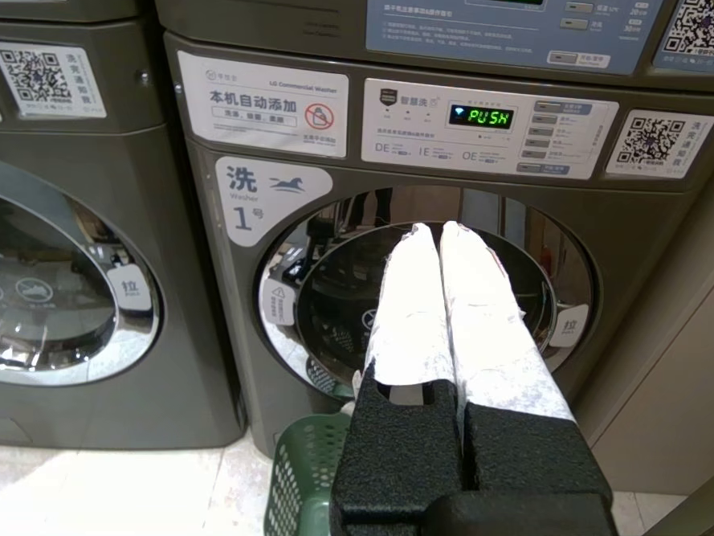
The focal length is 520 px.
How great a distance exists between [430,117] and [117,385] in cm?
82.8

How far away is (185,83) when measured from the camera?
59.9cm

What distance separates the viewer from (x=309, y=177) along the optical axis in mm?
654

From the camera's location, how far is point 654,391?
0.920 m

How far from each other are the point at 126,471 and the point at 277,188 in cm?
89.6

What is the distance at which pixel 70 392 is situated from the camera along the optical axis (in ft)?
3.504

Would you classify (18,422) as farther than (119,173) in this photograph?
Yes

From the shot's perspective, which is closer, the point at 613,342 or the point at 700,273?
the point at 700,273

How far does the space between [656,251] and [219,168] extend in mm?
610

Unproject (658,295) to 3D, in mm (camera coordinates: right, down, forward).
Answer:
(485, 44, 805)

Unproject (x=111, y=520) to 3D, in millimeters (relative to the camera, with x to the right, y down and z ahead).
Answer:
(-526, 541, 1157)

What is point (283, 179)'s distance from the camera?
662 millimetres

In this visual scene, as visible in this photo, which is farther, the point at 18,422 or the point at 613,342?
the point at 18,422

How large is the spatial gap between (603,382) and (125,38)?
3.128 feet

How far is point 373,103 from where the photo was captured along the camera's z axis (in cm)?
57.0

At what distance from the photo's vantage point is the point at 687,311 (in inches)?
30.39

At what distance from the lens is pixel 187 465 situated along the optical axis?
4.054ft

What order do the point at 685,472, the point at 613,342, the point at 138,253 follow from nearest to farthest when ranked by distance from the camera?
the point at 138,253
the point at 613,342
the point at 685,472

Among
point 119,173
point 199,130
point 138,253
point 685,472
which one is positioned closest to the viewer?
point 199,130

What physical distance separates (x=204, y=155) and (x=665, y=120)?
0.547 metres

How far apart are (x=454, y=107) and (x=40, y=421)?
109.6 cm

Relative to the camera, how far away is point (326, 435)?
1.041 metres

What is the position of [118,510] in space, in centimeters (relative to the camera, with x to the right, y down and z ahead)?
(-51.7, 52.7, 117.0)
